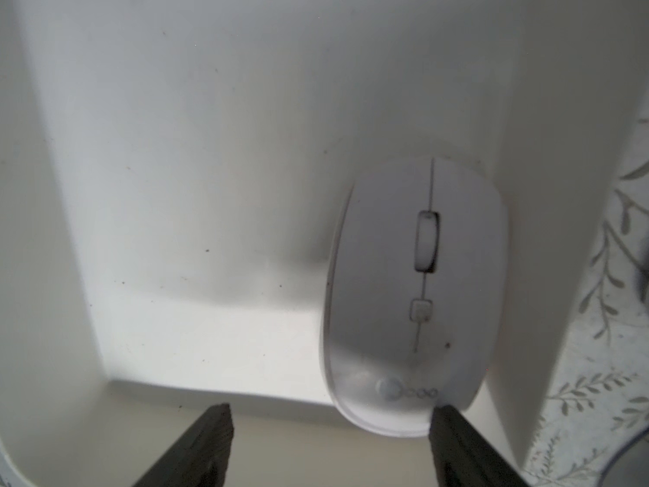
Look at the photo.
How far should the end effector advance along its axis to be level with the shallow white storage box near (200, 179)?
1.8 in forward.

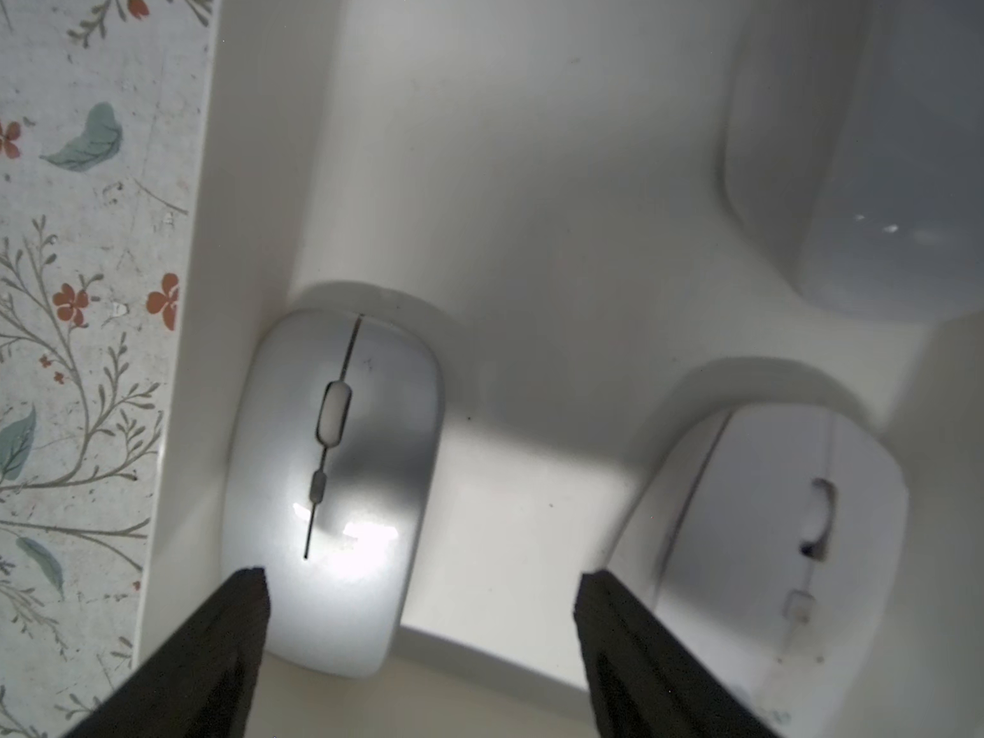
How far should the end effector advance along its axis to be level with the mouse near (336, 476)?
0.9 in forward.

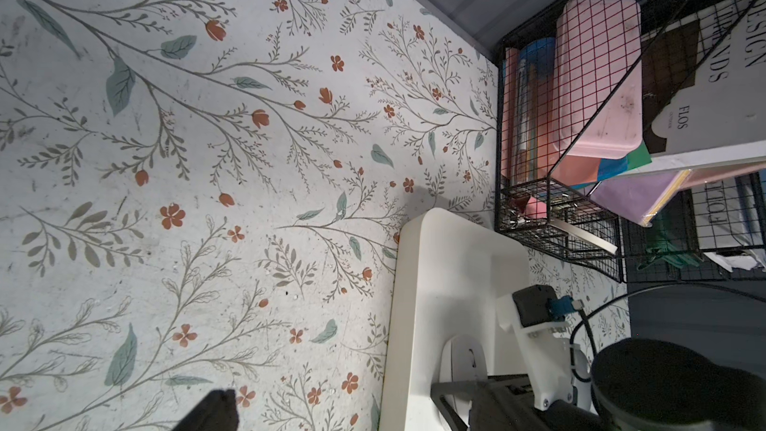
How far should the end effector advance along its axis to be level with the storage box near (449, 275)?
9.5 in forward.

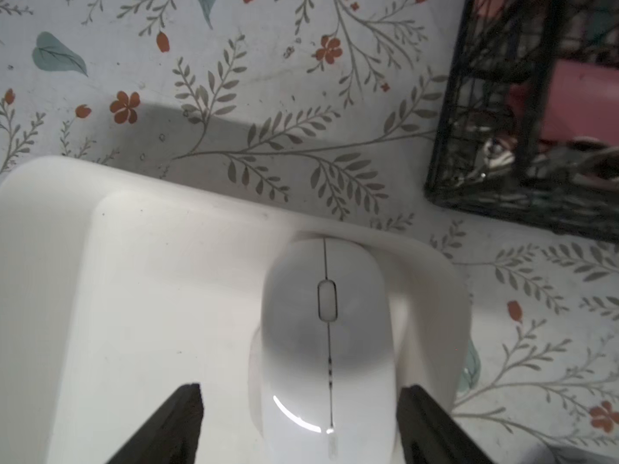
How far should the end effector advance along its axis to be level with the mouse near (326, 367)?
0.7 in forward.

